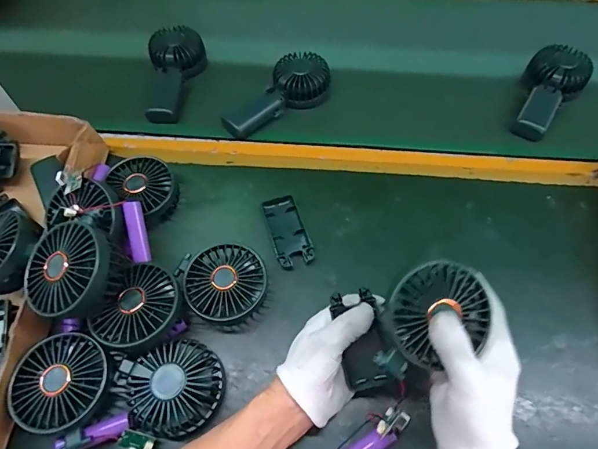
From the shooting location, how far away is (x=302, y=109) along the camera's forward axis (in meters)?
0.599

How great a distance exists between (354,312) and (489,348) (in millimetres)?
114

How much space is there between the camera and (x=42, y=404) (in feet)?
1.168

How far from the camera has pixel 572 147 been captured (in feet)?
1.987

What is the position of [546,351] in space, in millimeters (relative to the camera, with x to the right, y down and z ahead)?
(265, 136, 418)

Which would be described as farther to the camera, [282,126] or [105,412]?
[282,126]

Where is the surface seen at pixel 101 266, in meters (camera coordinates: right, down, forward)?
(-0.175, 0.037, 0.346)

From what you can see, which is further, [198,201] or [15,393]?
[198,201]

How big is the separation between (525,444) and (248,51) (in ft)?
2.360

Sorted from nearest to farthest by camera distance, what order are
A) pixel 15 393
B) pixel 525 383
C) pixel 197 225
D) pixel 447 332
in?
1. pixel 447 332
2. pixel 15 393
3. pixel 525 383
4. pixel 197 225

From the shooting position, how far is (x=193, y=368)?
0.372m

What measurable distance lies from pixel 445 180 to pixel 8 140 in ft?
1.898

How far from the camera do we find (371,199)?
1.672ft

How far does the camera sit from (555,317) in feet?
1.436

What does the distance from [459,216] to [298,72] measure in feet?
1.007

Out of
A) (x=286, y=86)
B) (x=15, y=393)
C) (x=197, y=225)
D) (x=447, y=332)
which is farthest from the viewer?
(x=286, y=86)

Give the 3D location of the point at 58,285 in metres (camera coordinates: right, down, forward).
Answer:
(-0.214, 0.054, 0.347)

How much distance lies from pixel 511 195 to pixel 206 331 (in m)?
0.419

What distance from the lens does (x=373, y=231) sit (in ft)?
1.610

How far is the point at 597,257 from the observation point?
0.477 metres

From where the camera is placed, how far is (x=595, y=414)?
38.6 centimetres

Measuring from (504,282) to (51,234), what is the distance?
0.488 m

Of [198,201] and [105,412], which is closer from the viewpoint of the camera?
[105,412]
